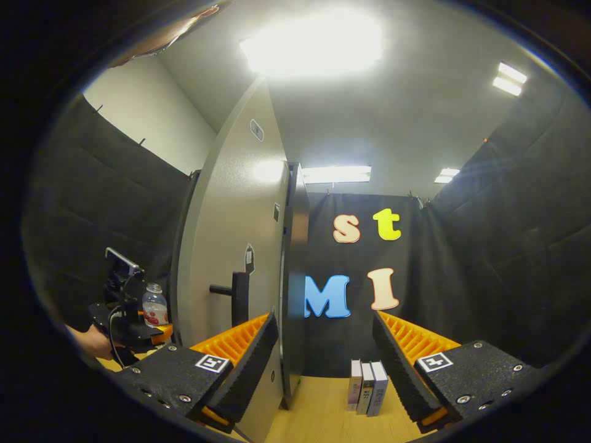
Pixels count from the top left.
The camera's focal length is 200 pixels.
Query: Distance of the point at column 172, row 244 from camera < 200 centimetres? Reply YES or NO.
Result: YES.
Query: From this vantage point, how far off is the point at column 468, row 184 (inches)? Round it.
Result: The camera is 28 inches from the point at column 468, row 184.
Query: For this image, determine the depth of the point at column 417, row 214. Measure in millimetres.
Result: Close to 1209 millimetres.
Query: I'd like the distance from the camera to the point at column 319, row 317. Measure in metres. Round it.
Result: The camera is 0.89 metres from the point at column 319, row 317.
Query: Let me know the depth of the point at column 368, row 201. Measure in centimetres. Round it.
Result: It's roughly 136 centimetres from the lens.
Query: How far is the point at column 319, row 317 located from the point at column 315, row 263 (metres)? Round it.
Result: I'd say 0.36 metres.
